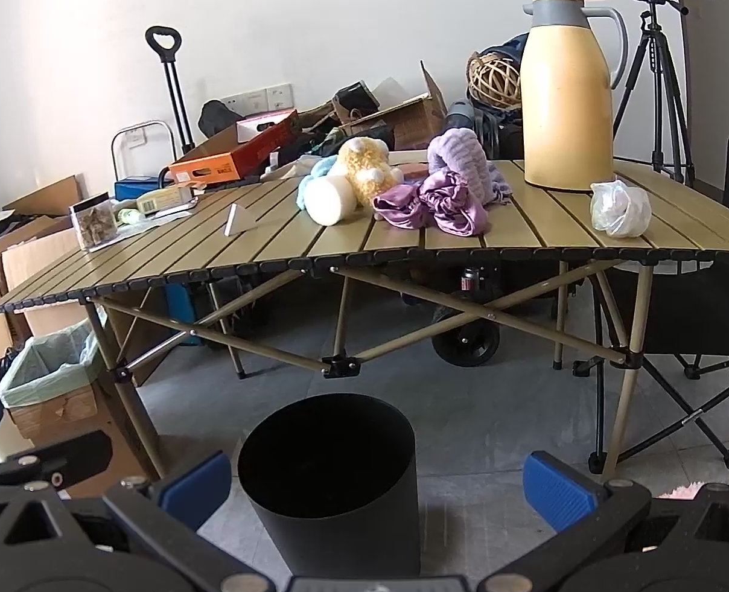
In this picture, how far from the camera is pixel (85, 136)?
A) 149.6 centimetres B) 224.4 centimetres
A
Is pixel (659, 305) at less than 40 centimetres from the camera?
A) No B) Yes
A
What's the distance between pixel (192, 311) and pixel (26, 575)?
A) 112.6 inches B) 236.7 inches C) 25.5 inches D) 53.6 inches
D
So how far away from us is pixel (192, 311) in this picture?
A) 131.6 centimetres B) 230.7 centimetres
A
